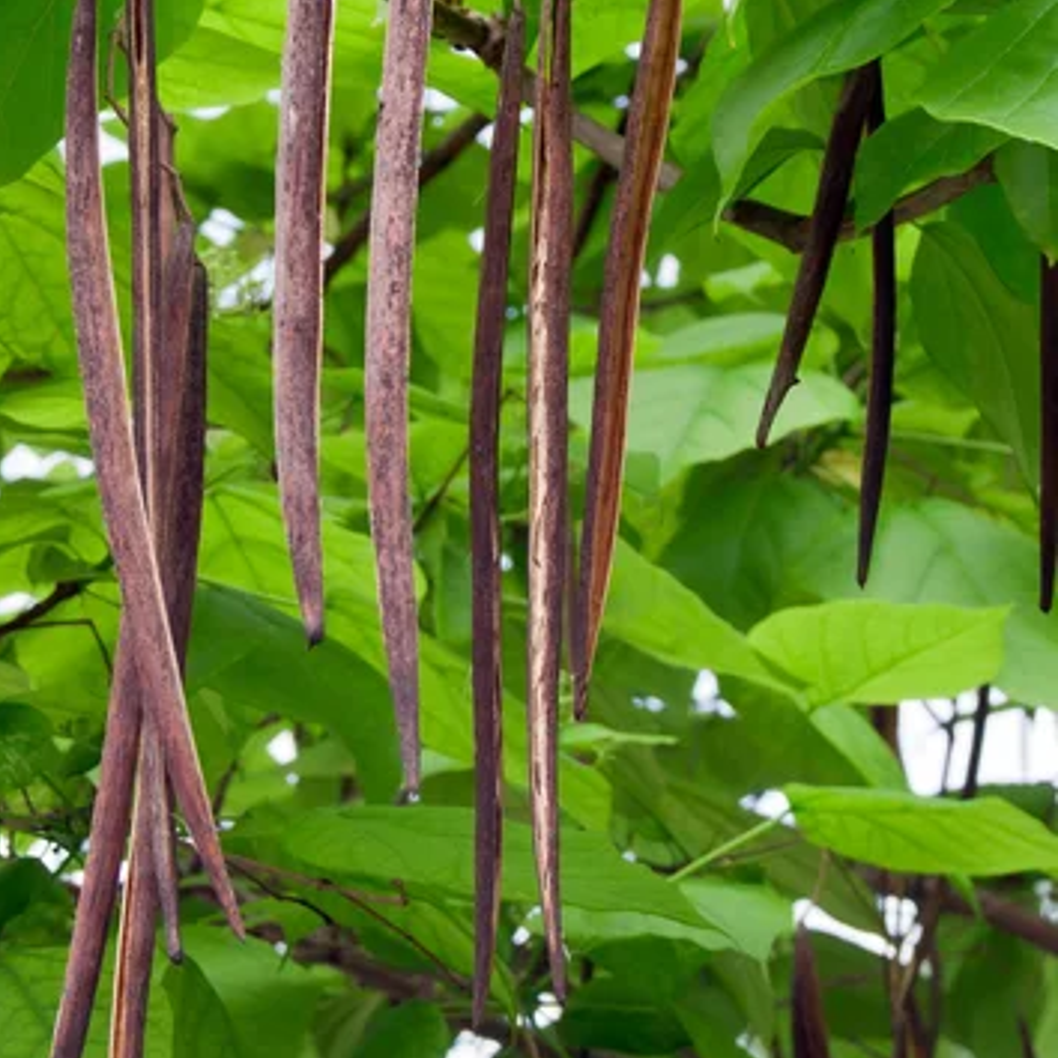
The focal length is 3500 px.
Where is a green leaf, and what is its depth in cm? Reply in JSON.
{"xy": [449, 862], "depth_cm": 124.8}
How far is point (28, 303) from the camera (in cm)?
146.4
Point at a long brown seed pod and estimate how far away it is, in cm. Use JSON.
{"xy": [401, 213], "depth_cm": 88.8}
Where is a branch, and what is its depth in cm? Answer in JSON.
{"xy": [850, 231], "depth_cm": 120.0}
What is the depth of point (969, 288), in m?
1.317
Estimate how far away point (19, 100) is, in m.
1.162
